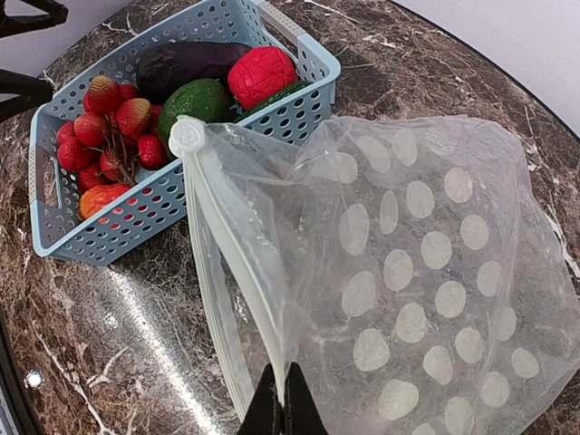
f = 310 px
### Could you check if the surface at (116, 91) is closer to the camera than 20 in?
yep

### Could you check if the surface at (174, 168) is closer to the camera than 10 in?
yep

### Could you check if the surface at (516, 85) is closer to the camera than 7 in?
nope

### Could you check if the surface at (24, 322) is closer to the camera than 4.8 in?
nope

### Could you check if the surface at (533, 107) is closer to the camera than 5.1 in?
nope

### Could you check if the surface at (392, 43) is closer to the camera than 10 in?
nope

